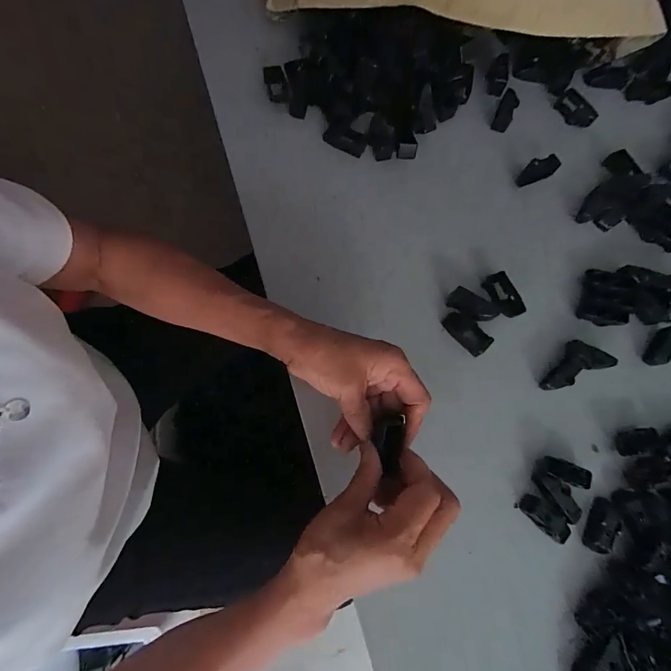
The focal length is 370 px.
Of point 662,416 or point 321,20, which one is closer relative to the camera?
point 662,416

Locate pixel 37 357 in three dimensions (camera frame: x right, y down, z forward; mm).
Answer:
(-176, 13, 219)

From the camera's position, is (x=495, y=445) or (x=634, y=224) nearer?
(x=495, y=445)

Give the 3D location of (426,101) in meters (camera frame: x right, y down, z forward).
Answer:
(0.102, -0.264, 0.419)

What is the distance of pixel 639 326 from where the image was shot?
1.266ft

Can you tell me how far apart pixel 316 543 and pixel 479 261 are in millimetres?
327

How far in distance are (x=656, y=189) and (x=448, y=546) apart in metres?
0.448

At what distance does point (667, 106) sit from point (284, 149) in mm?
493

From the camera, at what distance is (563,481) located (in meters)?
0.331

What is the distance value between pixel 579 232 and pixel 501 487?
0.298m

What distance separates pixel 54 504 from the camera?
0.212 m

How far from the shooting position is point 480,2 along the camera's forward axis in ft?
1.295

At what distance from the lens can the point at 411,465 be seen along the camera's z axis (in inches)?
10.24

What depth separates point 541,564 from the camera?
0.325m

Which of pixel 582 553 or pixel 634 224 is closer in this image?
pixel 582 553

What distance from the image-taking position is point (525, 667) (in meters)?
0.300

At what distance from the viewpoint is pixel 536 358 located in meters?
0.376

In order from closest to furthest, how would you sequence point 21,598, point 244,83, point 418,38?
point 21,598 < point 418,38 < point 244,83

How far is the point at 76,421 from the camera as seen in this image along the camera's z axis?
0.764 feet

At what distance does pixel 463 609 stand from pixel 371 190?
1.372 feet

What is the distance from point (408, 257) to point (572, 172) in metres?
0.229

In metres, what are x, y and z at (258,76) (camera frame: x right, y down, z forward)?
(-0.093, -0.315, 0.450)

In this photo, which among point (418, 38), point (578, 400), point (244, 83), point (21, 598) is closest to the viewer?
point (21, 598)
